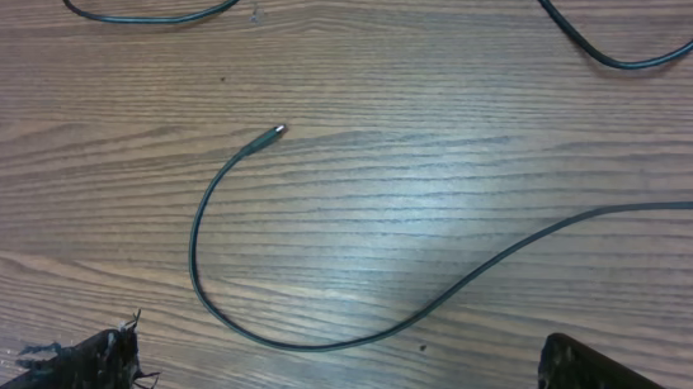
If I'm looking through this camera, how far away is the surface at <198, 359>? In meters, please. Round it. Depth: 0.31m.
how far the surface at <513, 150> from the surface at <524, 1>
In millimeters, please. My estimate is 109mm.
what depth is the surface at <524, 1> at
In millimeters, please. Close to 298mm.
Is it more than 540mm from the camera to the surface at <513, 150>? no
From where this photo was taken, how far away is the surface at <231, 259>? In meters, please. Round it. It's about 0.32m away.
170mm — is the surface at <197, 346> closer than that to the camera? no
